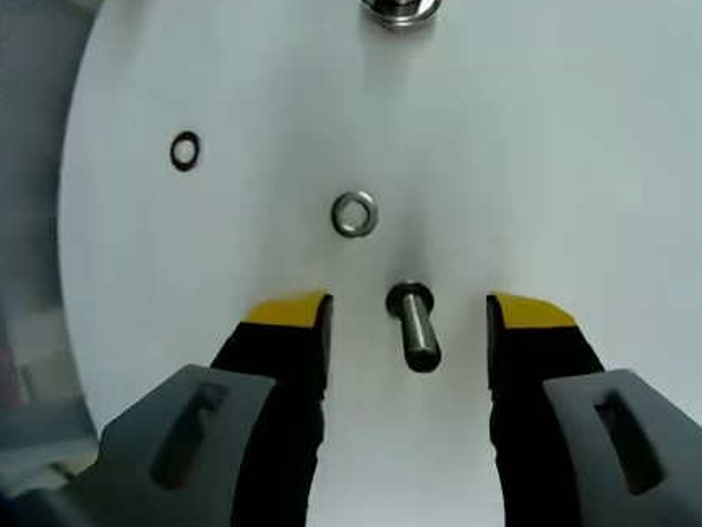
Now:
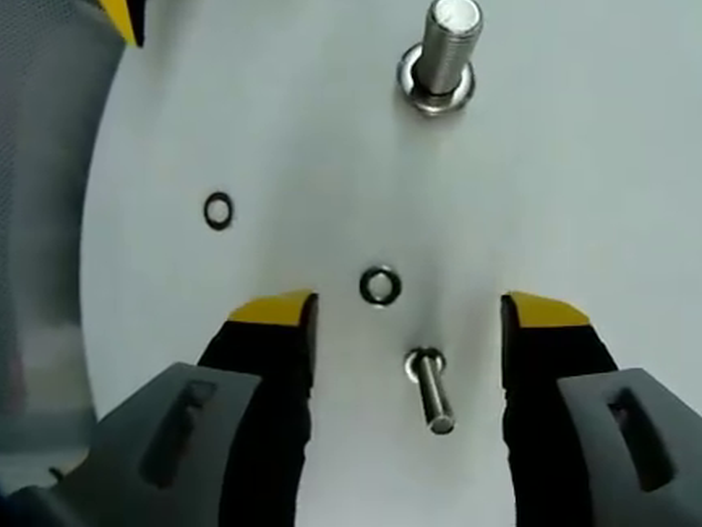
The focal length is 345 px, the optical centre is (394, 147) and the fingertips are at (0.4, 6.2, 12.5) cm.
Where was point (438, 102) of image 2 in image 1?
[404, 12]
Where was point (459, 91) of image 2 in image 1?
[426, 1]
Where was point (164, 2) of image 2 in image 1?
out of view
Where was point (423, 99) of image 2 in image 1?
[389, 11]
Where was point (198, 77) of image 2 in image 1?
[166, 25]
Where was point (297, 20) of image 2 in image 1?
out of view
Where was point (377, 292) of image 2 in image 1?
[350, 222]
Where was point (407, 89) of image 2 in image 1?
[371, 3]
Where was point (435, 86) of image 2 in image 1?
out of view
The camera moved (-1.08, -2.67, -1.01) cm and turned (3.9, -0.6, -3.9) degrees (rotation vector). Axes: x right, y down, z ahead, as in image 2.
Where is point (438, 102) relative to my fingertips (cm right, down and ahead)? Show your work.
Match in image 1: (404, 12)
Lens distortion: too large to triangulate
Estimated depth ≈ 15.4 cm
Right of the camera = (x − centre x) × depth ÷ focal length = (438 − 394) × 15.4 ÷ 345 = 2.0 cm
Down from the camera = (y − centre y) × depth ÷ focal length = (102 − 147) × 15.4 ÷ 345 = -2.0 cm
From the fingertips = (right, down, depth) − fingertips = (2.0, -2.0, 15.4) − (0.4, 6.2, 12.5) = (1.6, -8.2, 2.9) cm
Between the fingers? no
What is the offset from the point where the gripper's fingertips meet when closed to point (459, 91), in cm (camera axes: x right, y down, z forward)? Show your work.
Match in image 1: (426, 1)
Lens distortion: too large to triangulate
Estimated depth ≈ 15.5 cm
Right of the camera = (x − centre x) × depth ÷ focal length = (459 − 394) × 15.5 ÷ 345 = 2.9 cm
Down from the camera = (y − centre y) × depth ÷ focal length = (91 − 147) × 15.5 ÷ 345 = -2.5 cm
From the fingertips = (right, down, depth) − fingertips = (2.9, -2.5, 15.5) − (0.4, 6.2, 12.5) = (2.5, -8.7, 3.0) cm
Between the fingers? no
